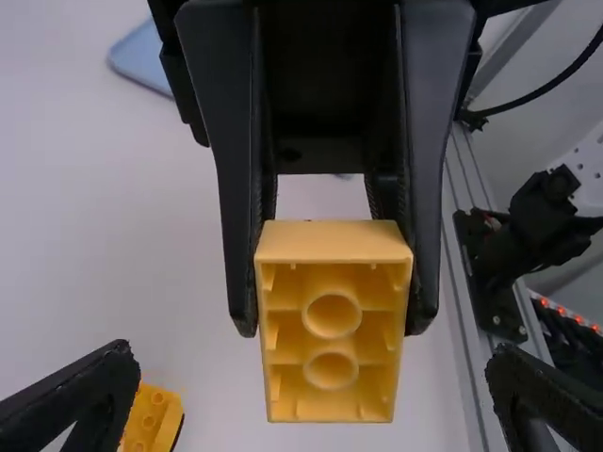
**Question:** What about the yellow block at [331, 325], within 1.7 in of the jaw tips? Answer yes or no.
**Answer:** Yes.

